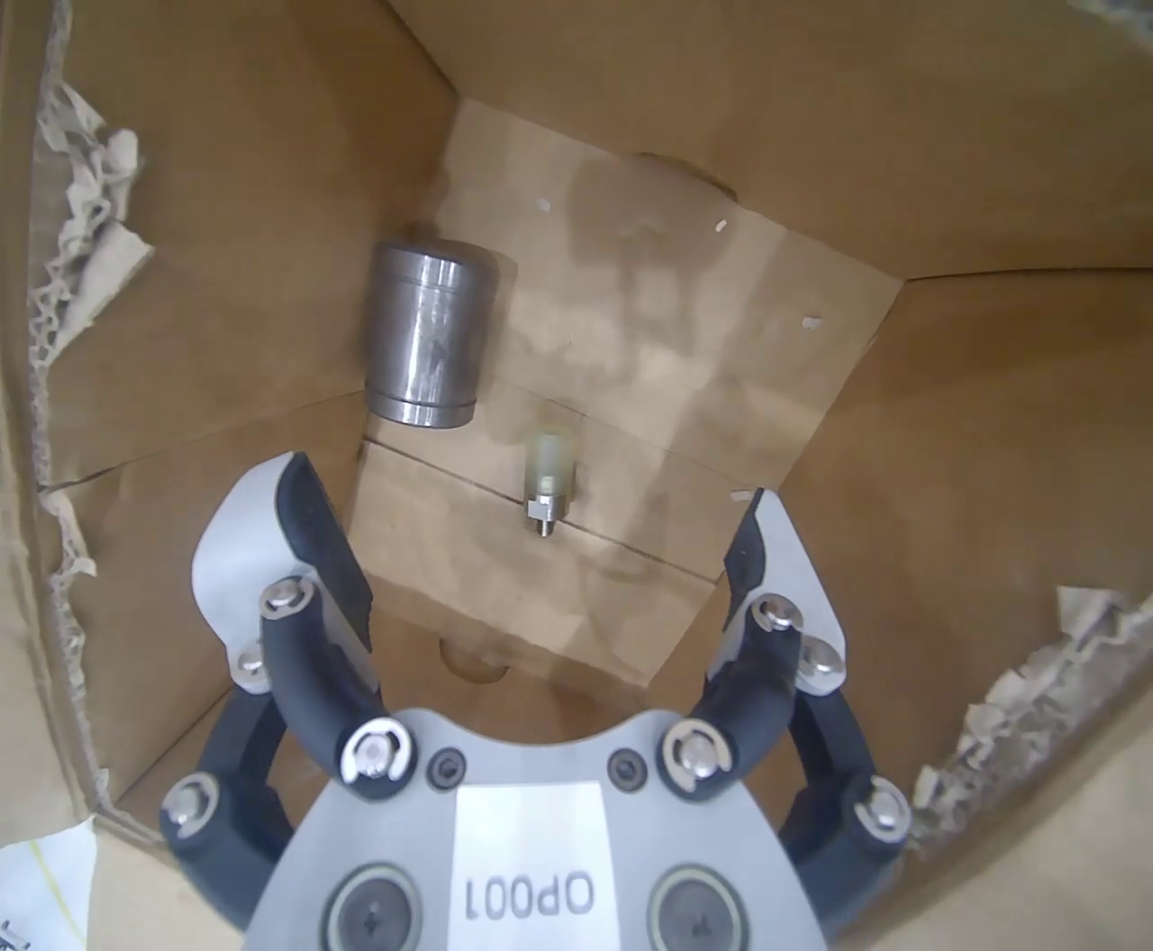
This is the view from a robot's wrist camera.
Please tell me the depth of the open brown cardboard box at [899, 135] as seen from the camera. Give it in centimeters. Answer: Looks like 10.0 cm.
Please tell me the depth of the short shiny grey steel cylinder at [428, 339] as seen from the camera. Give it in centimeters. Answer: Looks like 17.5 cm.
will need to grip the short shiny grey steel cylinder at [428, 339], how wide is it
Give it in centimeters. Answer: My estimate is 5.2 cm.
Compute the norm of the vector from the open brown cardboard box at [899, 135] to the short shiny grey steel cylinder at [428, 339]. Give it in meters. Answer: approx 0.160 m
